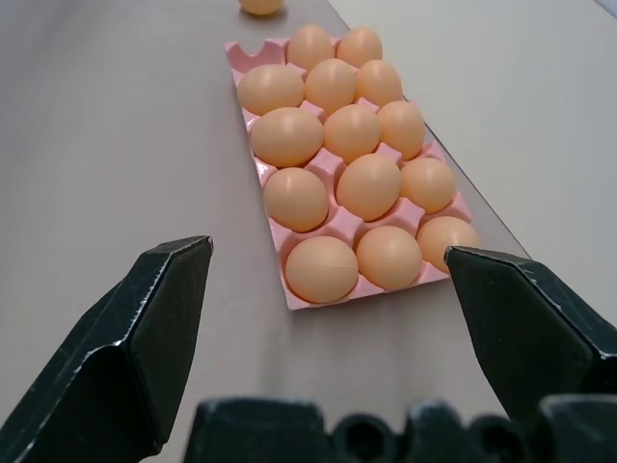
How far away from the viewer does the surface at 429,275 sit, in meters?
0.225m
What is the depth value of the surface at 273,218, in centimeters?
23.0cm
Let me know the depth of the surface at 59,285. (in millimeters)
218mm
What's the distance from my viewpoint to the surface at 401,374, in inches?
8.7in
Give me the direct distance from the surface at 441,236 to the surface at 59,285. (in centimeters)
22.8cm
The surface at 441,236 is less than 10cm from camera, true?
no
